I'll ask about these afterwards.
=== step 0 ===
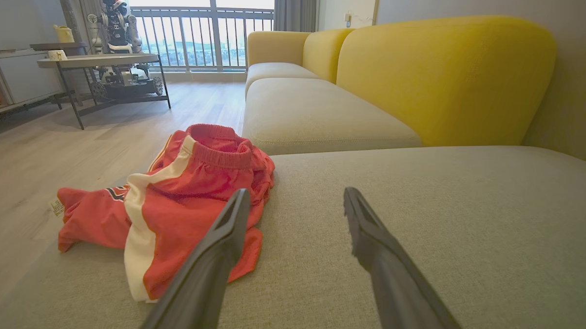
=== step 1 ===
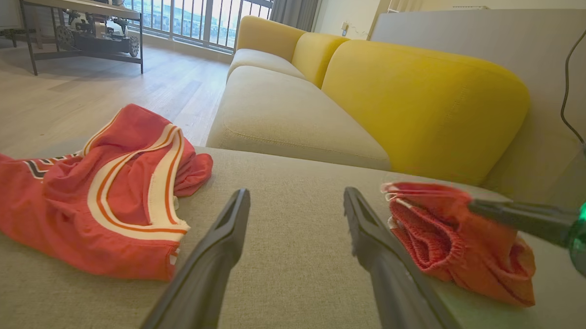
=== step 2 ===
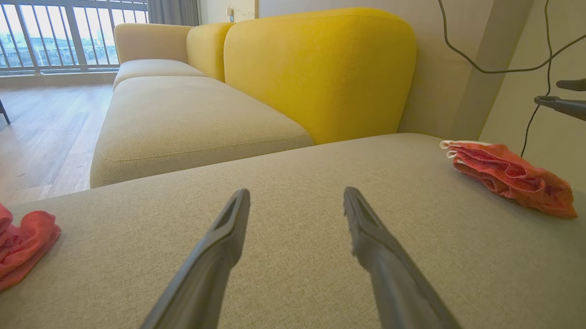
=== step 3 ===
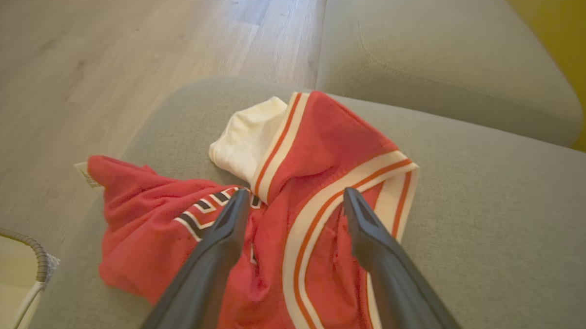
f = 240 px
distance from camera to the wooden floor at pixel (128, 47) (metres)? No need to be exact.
roughly 0.84 m
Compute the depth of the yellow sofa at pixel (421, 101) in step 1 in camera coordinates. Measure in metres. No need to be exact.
roughly 0.76 m
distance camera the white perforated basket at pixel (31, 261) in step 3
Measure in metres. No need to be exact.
roughly 0.33 m
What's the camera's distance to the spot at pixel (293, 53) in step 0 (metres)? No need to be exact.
roughly 2.79 m
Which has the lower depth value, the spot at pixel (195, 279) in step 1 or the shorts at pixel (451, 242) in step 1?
the spot at pixel (195, 279) in step 1
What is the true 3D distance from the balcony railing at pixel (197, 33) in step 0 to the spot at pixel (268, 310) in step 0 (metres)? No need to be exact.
roughly 4.25 m
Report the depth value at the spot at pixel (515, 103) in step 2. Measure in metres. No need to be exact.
roughly 0.76 m
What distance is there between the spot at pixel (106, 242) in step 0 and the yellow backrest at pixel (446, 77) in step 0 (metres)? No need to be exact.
roughly 0.88 m
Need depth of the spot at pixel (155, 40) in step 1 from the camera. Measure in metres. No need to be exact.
roughly 3.40 m
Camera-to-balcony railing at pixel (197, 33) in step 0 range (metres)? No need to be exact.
roughly 3.62 m
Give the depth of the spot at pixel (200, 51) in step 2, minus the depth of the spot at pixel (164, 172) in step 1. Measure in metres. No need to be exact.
1.72 m
